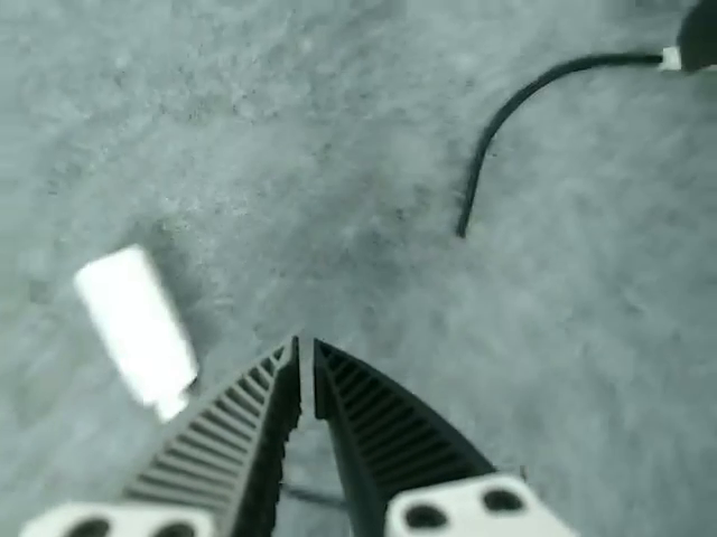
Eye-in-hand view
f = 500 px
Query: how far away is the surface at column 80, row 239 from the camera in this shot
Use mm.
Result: 188 mm
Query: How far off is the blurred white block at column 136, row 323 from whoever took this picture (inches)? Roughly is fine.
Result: 7 in
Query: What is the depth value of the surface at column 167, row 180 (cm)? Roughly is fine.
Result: 19 cm
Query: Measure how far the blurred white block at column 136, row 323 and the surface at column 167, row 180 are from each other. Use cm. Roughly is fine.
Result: 6 cm
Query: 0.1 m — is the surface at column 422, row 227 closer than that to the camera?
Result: no
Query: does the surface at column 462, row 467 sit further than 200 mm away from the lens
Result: no
